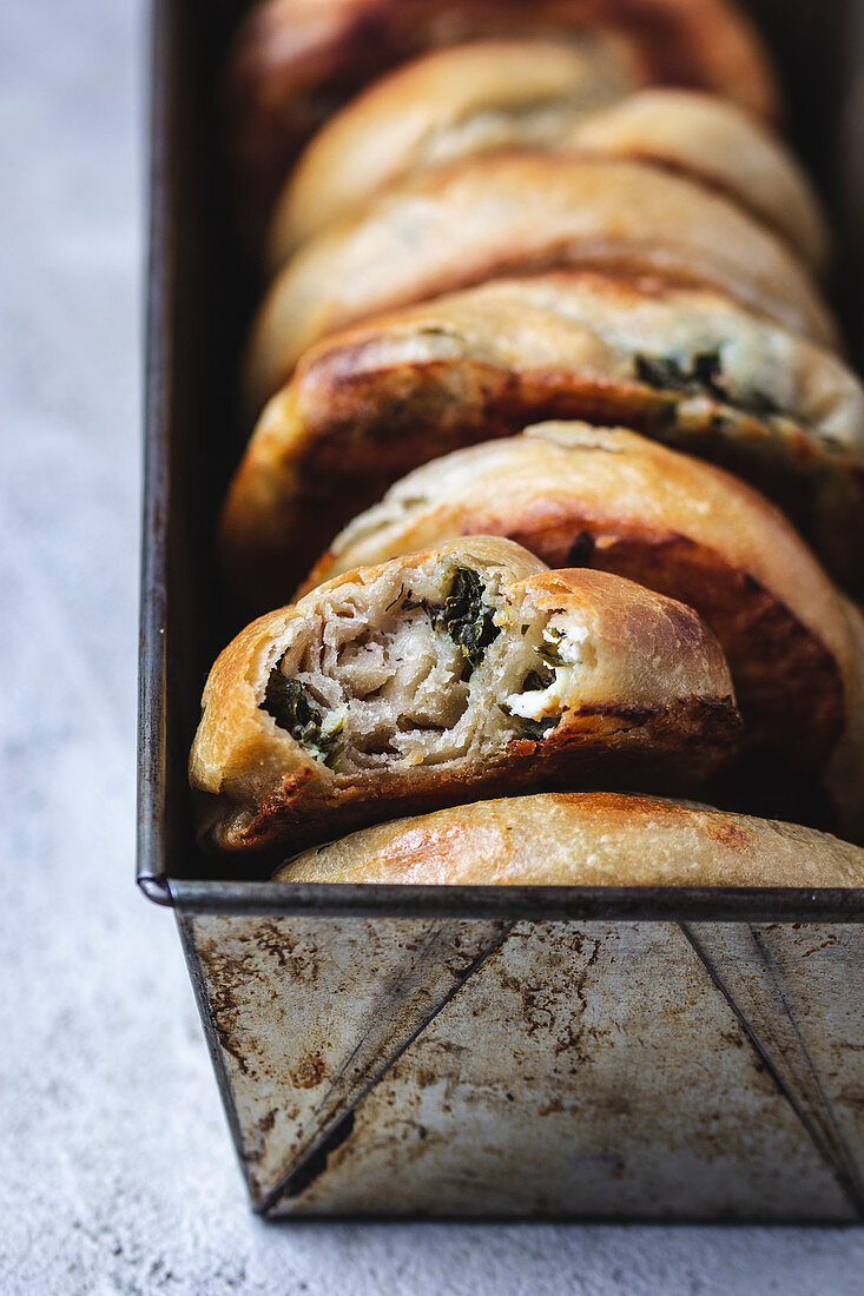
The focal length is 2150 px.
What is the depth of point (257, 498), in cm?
31.5
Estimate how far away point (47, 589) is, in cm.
39.0
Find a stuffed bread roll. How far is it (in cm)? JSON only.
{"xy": [521, 236], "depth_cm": 32.4}
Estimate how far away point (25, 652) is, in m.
0.377
